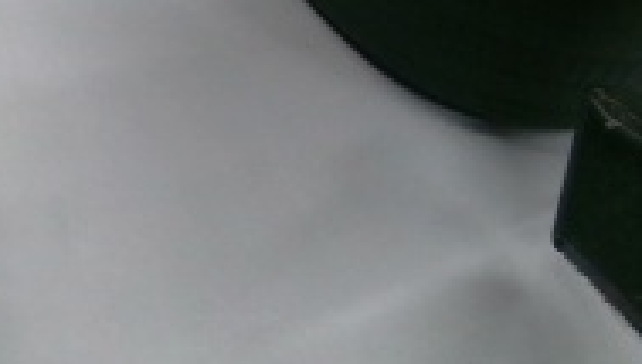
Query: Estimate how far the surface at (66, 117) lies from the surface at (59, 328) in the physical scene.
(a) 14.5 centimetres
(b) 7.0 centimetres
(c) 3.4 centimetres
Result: c
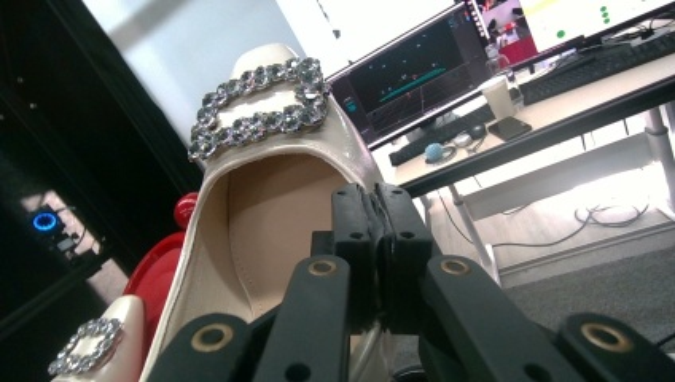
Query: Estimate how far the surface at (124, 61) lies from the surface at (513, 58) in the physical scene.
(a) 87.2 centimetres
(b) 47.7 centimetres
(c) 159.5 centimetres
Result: c
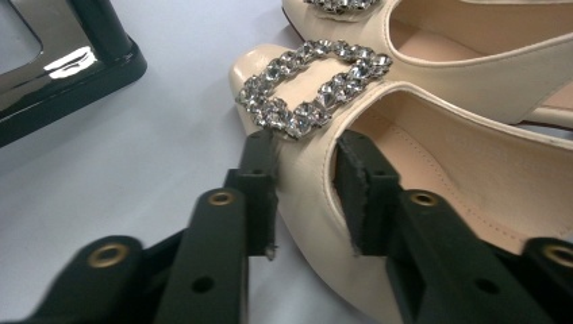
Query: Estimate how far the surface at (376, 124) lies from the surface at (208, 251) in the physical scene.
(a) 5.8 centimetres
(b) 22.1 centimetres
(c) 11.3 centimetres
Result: c
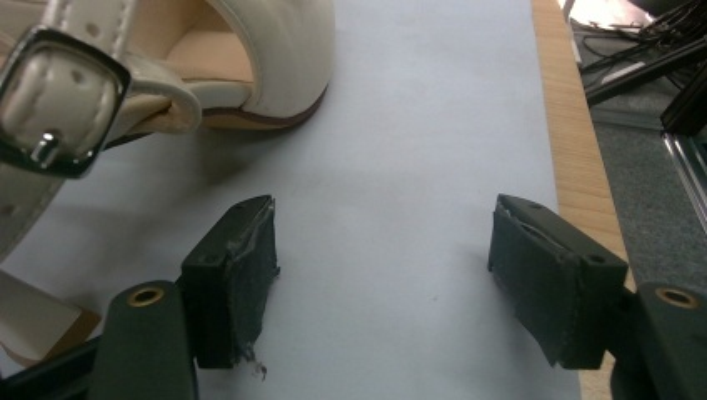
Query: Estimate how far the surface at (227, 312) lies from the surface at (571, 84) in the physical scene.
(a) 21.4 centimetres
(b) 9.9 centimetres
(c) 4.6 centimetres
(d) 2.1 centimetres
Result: a
